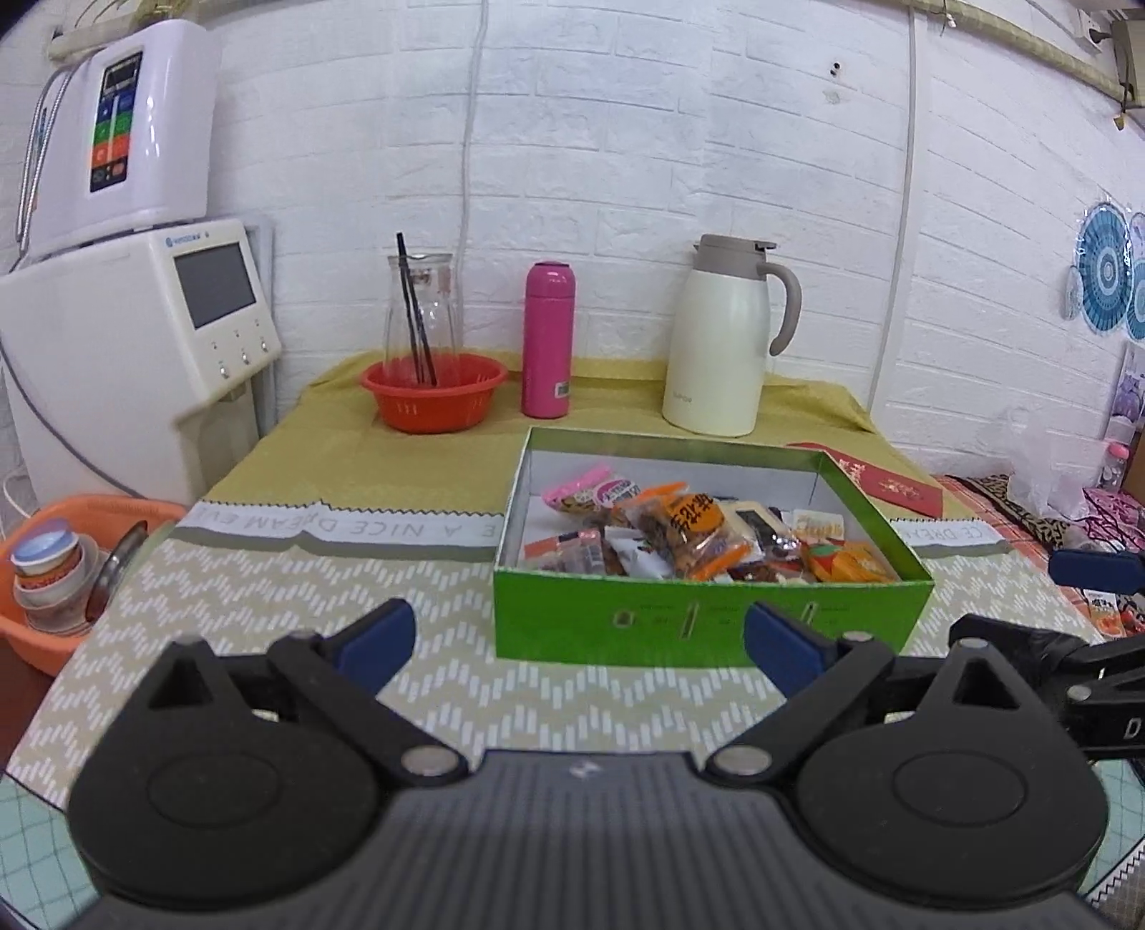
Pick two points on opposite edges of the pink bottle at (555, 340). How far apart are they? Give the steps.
Physical size ≈ 6.2 cm
Opposite edges: (523, 339), (573, 342)
Size in the image = √((573 - 523)² + (342 - 339)²) = 50 px
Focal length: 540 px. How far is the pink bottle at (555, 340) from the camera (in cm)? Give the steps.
Distance from the camera = focal length · physical size / size in the image = 540 · 6.2 / 50 = 67.0 cm
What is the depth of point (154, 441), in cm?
49.0
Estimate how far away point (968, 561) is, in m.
0.429
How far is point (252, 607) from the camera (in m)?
0.309
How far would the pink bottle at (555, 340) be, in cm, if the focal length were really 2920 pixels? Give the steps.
Distance from the camera = focal length · physical size / size in the image = 2920 · 6.2 / 50 = 362.1 cm
